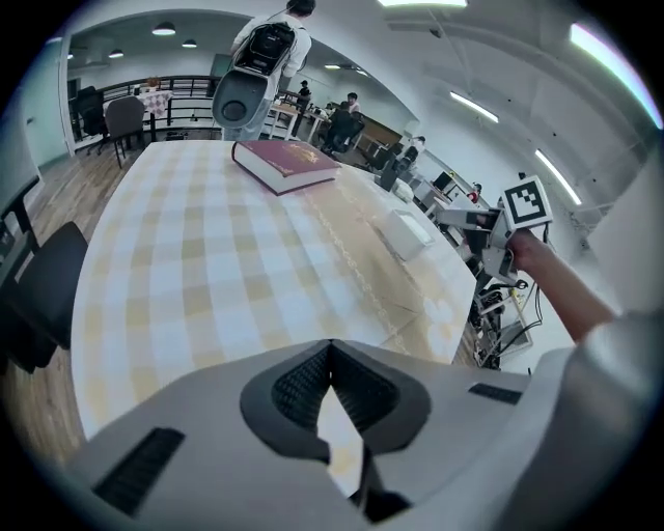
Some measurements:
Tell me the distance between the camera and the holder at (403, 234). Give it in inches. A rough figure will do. 14 in
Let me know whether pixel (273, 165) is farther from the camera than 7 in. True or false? True
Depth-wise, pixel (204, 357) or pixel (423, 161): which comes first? Pixel (204, 357)
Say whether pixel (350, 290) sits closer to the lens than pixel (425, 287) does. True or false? True
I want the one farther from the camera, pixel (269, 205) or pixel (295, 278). Pixel (269, 205)
